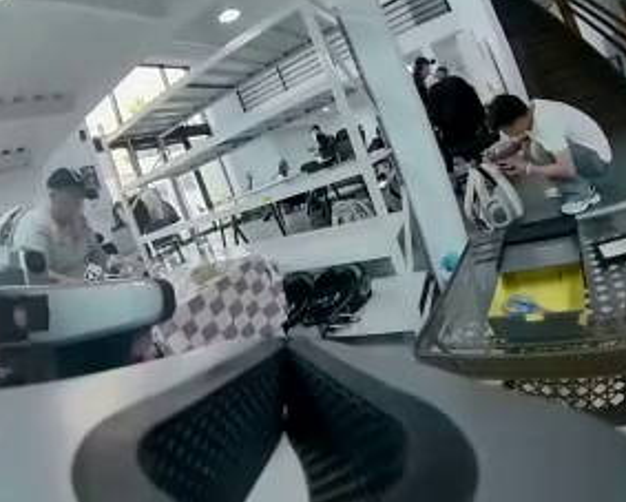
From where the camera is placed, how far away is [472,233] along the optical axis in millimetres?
2150

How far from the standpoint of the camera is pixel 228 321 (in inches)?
58.91

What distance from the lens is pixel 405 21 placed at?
603.2cm

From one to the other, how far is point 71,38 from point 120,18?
572 millimetres

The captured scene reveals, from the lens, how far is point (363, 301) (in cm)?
208.9

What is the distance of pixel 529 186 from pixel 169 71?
7017 millimetres

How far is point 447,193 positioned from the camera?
6.074 feet

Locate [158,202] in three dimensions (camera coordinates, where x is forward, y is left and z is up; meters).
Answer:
(5.888, 2.920, 0.840)

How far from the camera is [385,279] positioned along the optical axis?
230.9 centimetres

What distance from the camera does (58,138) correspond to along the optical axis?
360.0 centimetres

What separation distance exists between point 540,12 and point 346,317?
5.990 m

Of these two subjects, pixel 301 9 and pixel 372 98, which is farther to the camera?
pixel 372 98

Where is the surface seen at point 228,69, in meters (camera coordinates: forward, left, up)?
(1.815, 0.522, 1.107)

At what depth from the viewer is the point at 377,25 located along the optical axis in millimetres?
1586

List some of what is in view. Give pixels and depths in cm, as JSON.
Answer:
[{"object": "yellow box", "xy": [545, 290], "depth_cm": 72.3}]

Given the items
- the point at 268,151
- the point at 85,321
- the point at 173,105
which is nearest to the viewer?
the point at 85,321

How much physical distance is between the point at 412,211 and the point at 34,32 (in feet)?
10.142

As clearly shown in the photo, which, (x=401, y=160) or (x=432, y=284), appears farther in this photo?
(x=432, y=284)
